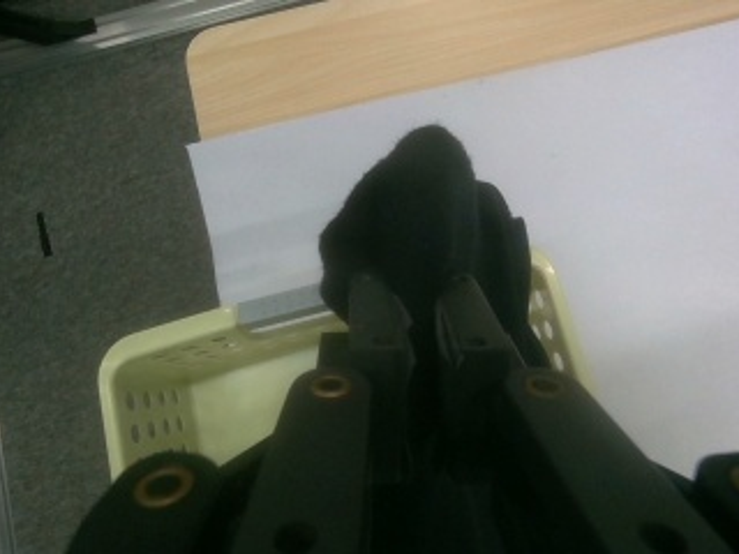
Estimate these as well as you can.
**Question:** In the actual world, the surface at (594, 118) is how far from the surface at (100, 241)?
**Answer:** The surface at (594, 118) and the surface at (100, 241) are 38.6 inches apart.

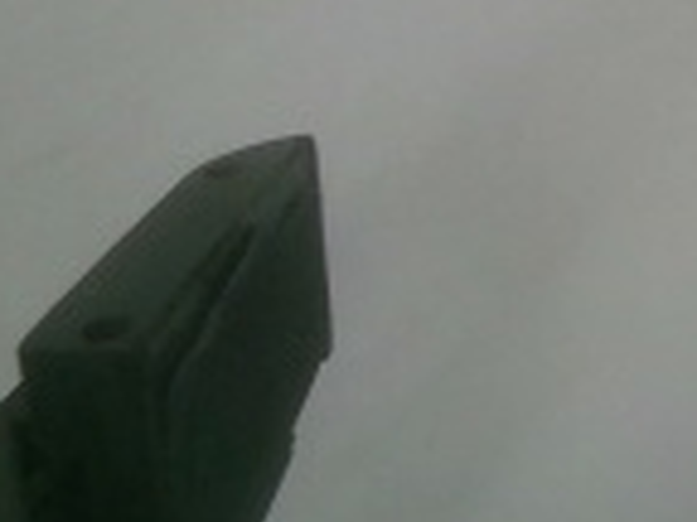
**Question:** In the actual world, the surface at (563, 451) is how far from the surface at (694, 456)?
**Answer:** The surface at (563, 451) and the surface at (694, 456) are 0.9 inches apart.

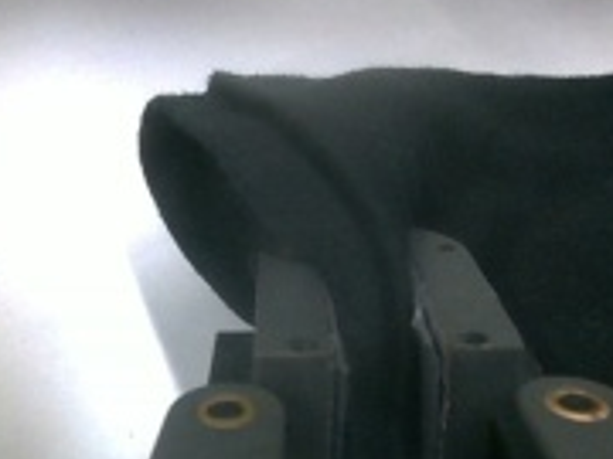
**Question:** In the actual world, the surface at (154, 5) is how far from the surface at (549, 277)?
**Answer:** The surface at (154, 5) and the surface at (549, 277) are 5.5 inches apart.

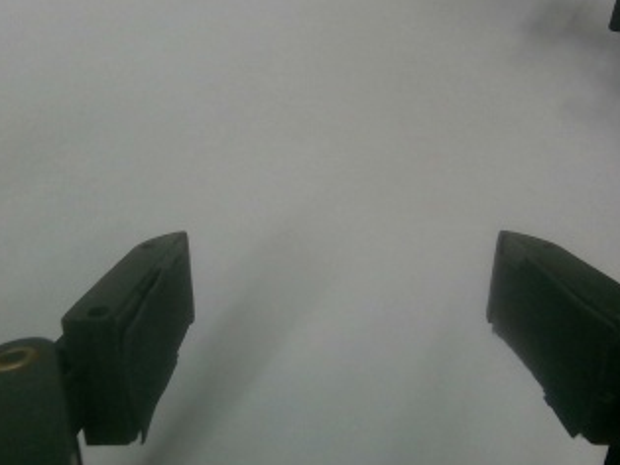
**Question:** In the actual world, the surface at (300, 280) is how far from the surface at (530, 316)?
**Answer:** The surface at (300, 280) and the surface at (530, 316) are 3.6 inches apart.

